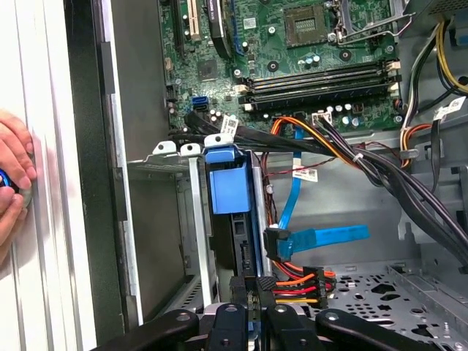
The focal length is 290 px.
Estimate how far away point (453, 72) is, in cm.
29.3
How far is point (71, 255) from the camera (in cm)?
36.1
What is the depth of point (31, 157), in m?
0.365
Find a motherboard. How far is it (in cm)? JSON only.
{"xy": [259, 61], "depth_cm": 31.1}
